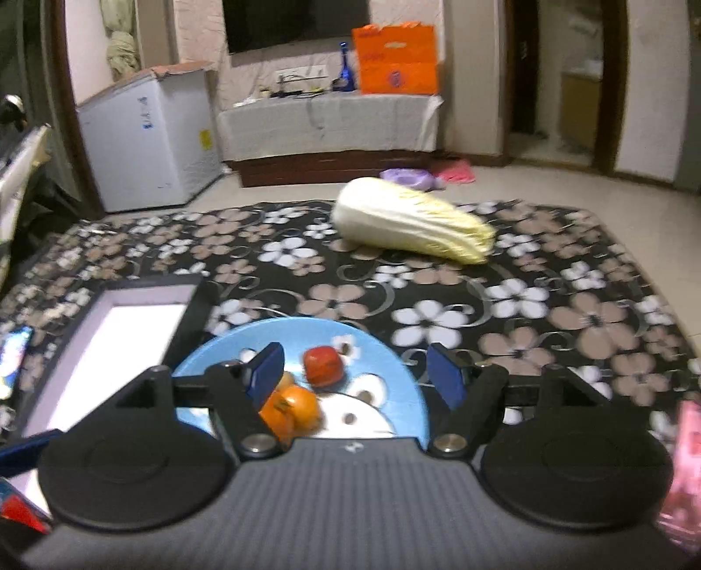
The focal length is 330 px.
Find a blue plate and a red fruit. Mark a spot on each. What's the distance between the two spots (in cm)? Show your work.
Blue plate: pixel (376, 375), depth ≈ 24.9 cm
Red fruit: pixel (322, 361), depth ≈ 24.3 cm
Offset across the image ≈ 4.4 cm
Depth offset = 24.9 - 24.3 = 0.6 cm
Distance = √(offset across the image² + depth offset²) = √(4.4² + 0.6²) = 4.4 cm
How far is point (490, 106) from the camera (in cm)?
176.6
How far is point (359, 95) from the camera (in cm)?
154.1
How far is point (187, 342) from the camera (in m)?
0.282
